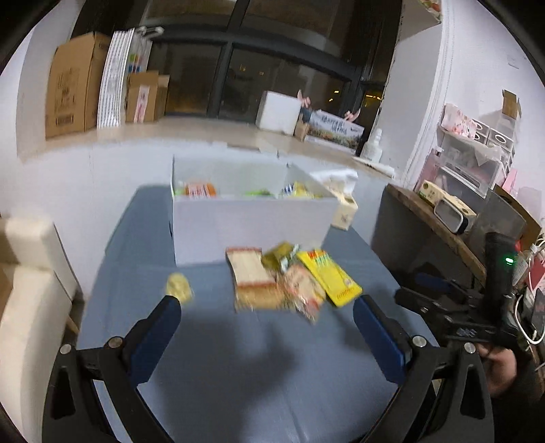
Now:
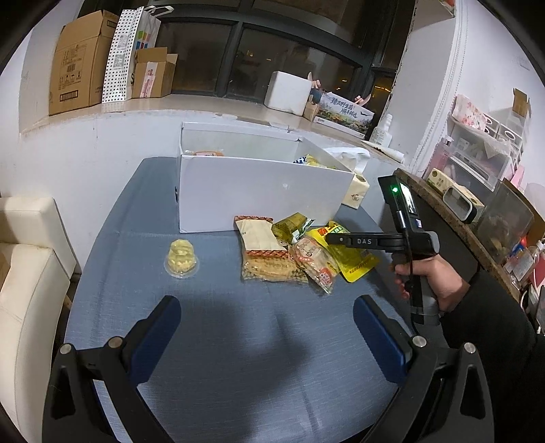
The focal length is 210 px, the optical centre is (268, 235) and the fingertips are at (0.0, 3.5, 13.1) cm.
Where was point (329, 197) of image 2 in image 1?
[316, 223]
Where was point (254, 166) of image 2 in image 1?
[242, 205]
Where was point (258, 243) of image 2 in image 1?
[247, 275]
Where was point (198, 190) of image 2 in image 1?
[190, 227]
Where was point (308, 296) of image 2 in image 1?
[296, 322]
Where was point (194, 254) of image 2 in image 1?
[190, 287]
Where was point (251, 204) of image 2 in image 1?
[241, 235]
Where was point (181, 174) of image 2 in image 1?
[174, 214]
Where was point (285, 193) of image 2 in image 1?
[273, 224]
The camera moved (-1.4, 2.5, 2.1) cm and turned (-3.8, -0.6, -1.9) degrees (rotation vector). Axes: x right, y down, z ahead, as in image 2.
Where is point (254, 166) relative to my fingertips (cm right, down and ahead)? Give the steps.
Same point in image 1: (242, 205)
Lens distortion: too large to triangulate
Estimated depth: about 26.0 cm
Right of the camera: about -1.8 cm
Down from the camera: about -9.0 cm
From the fingertips = (right, down, depth) - fingertips = (-1.8, -9.0, 26.0) - (0.0, 3.5, 13.1) = (-1.8, -12.5, 12.9) cm
Between the fingers? no
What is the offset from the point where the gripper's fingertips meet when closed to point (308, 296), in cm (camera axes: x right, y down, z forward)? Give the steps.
Same point in image 1: (296, 322)
Lens distortion: small
Corrected for the turn = (296, 322) rotated by (3.8, 0.6, 1.9) degrees = (295, 307)
Shift in x = 295 - 308 = -13 px
Pixels from centre = 295 - 268 = 27 px
Depth = (focal length * move right - pixels from centre * move ahead) / shift = (210 * (-1.4) - 27 * 2.1) / (-13) = (-294 - 56.7) / (-13) = -350.7 / (-13) = 27.0 cm
Right of the camera: about 5.3 cm
Down from the camera: about 8.1 cm
From the fingertips = (right, down, depth) - fingertips = (5.3, 8.1, 27.0) - (0.0, 3.5, 13.1) = (5.3, 4.6, 13.9) cm
Between the fingers? no
